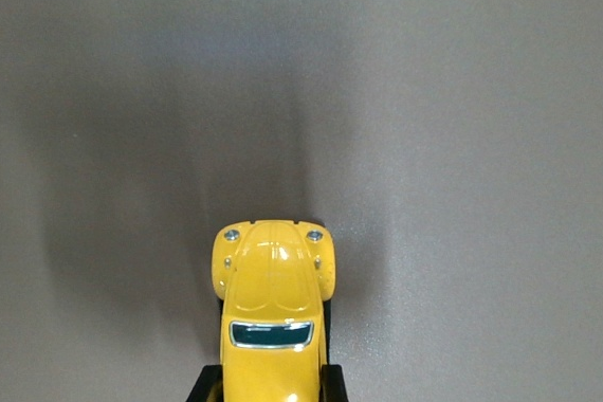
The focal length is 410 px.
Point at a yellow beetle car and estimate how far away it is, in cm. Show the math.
Position in the image: (272, 271)
Endpoints: (220, 346), (327, 346)
Size in the image = 327 - 220 = 107 px
Real size ≈ 3.8 cm
Distance from the camera = focal length · real size / size in the image = 410 · 3.8 / 107 = 14.6 cm
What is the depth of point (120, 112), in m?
0.16
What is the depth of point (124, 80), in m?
0.16
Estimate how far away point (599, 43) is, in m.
0.16
